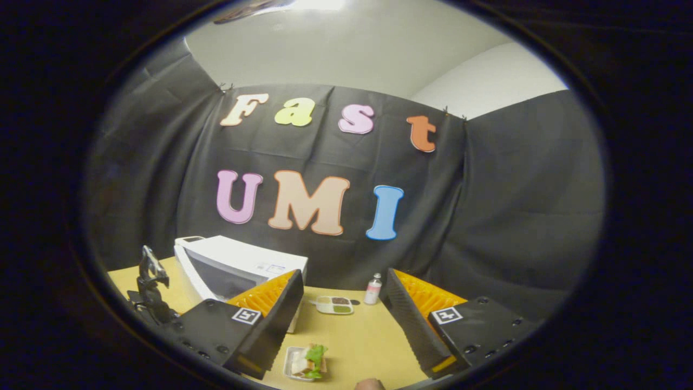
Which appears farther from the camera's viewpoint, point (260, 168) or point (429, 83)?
point (429, 83)

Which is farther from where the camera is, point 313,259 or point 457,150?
point 457,150

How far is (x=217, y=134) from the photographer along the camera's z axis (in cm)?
77.7

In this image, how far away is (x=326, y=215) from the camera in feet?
2.730

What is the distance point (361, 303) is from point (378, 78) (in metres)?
2.544

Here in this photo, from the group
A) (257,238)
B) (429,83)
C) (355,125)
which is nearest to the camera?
(257,238)

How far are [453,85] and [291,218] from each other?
2.121 meters

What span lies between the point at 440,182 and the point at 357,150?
0.529 metres

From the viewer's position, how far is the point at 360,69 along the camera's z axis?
5.060ft

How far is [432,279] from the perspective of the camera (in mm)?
862

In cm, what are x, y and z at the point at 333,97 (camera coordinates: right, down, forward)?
(-8.5, -72.4, 92.3)

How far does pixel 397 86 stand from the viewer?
1834 millimetres

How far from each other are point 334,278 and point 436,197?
0.738m

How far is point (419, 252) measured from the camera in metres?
0.897

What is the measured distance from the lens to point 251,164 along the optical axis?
805 mm

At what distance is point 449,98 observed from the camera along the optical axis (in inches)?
50.85

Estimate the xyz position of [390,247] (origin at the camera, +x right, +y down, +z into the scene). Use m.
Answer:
(0.228, 0.290, 0.861)

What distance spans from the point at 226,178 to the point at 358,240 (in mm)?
802

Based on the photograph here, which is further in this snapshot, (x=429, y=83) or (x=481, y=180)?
(x=429, y=83)

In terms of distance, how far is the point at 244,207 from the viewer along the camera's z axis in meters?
0.780

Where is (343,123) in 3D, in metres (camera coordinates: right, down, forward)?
(-0.021, -0.481, 0.906)

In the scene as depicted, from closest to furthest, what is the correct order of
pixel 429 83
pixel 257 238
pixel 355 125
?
pixel 257 238 → pixel 355 125 → pixel 429 83

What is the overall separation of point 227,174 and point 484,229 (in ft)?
4.600
